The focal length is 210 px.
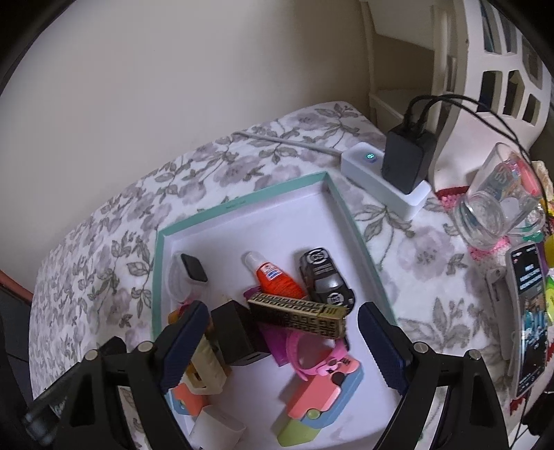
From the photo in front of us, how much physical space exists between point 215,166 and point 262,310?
0.269 metres

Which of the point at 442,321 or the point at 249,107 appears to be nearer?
the point at 442,321

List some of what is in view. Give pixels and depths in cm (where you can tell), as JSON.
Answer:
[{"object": "black charger", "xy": [235, 336], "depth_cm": 15.3}, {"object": "black toy car", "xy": [324, 277], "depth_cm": 16.2}, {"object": "phone", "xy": [530, 318]}, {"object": "white power strip", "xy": [383, 184], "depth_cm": 20.9}, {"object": "white shelf", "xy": [485, 69]}, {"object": "glass jar", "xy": [492, 211]}]

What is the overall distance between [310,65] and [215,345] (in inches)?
18.87

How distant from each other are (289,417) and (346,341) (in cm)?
9.3

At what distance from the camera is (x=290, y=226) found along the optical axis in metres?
0.238

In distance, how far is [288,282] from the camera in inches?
7.43

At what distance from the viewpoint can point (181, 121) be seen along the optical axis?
1.123 feet

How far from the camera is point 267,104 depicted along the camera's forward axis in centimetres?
36.3

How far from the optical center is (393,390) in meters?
0.134

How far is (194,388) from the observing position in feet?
0.455

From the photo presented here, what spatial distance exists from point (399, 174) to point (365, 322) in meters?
0.158

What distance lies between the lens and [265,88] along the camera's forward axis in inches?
13.19

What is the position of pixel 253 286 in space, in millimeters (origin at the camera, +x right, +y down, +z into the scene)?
(-28, 43, 213)

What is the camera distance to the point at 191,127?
1.176 ft

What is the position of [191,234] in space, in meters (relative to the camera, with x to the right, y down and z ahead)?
(-0.118, -0.012, 0.264)

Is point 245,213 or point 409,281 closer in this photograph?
point 409,281

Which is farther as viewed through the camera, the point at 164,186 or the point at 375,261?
the point at 164,186
